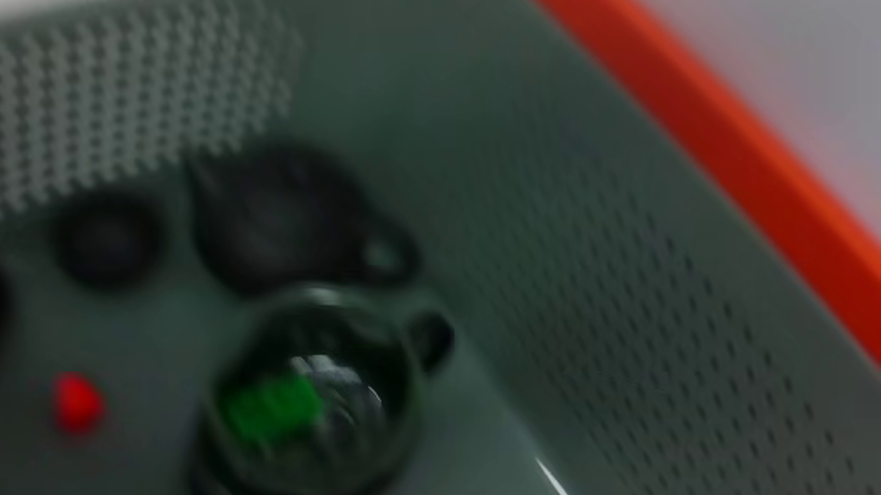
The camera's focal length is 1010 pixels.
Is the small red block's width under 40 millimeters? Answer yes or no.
yes
